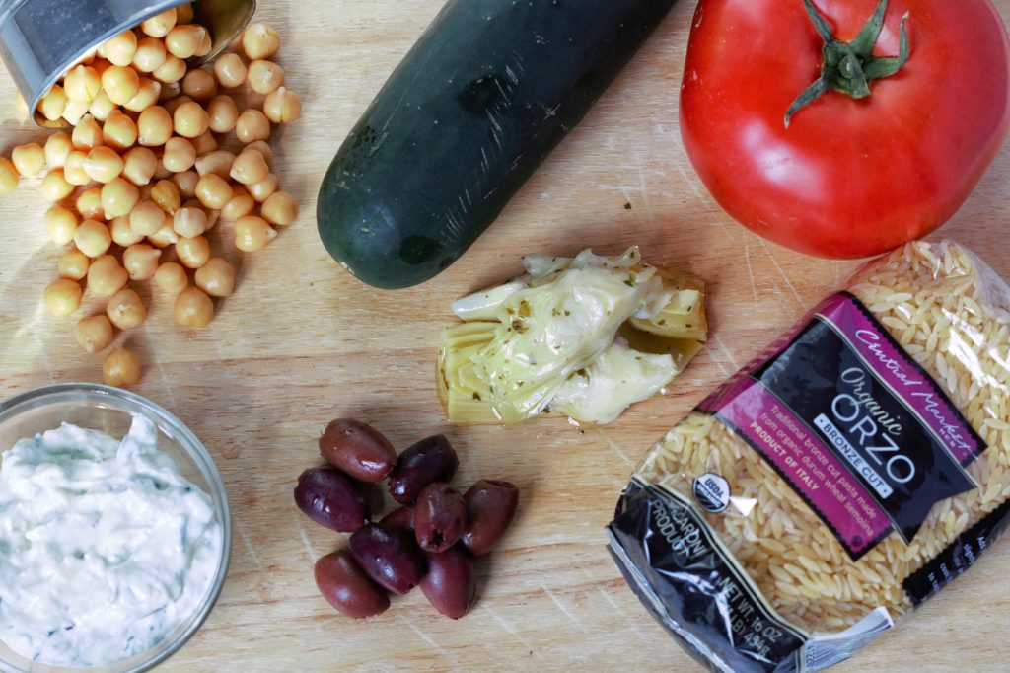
Estimate depth: the black and pink label near 852,426. A rough figure will do. Answer in a sentence.
=> The distance between the lens and the black and pink label near 852,426 is 43 cm.
How far does the kalamata olive near 358,450 lie from the point of view of this shot? A rough figure will do. Answer in a sentence.
=> The depth of the kalamata olive near 358,450 is 46 cm.
what depth is pixel 257,98 at
A rough figure will do. Answer in a sentence.
=> Pixel 257,98 is at a depth of 49 cm.
Find the depth of the artichoke heart near 568,340. A rough figure will do. Answer in a sentence.
=> The distance from the camera to the artichoke heart near 568,340 is 46 cm.
